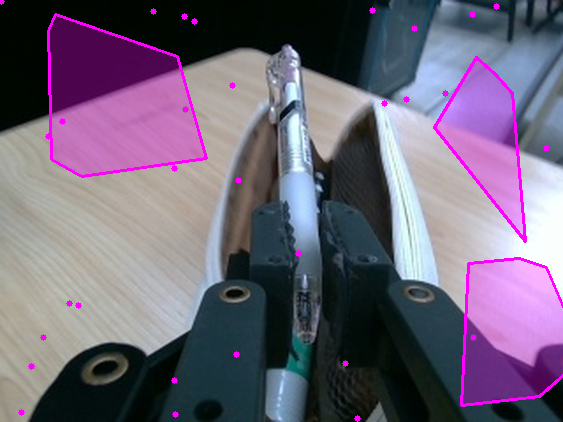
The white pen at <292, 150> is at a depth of 13.6 cm.
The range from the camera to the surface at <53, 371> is 21.5 cm.
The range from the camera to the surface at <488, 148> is 41.6 cm.
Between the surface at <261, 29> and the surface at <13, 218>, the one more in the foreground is the surface at <13, 218>.
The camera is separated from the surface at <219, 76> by 51.3 cm.
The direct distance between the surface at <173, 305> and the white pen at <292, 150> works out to 16.2 cm.
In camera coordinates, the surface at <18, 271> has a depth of 26.4 cm.
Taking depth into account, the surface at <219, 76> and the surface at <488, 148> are 34.2 cm apart.
